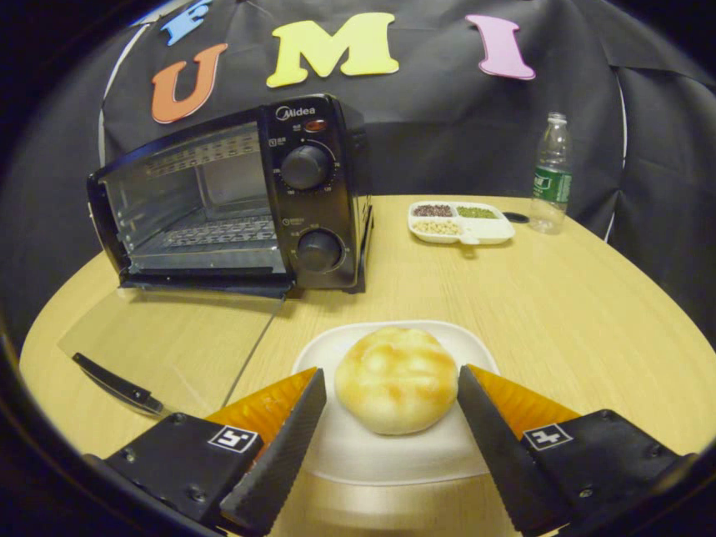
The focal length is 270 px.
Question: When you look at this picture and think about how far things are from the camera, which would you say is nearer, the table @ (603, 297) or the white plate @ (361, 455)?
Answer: white plate

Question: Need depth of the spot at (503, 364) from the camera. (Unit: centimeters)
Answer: 16.7

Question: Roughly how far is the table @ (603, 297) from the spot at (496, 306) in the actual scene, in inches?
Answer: 5.7

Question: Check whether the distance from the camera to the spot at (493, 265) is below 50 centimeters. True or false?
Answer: true

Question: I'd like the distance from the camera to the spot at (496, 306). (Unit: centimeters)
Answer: 22.7

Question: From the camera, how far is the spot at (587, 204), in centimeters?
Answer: 58.2

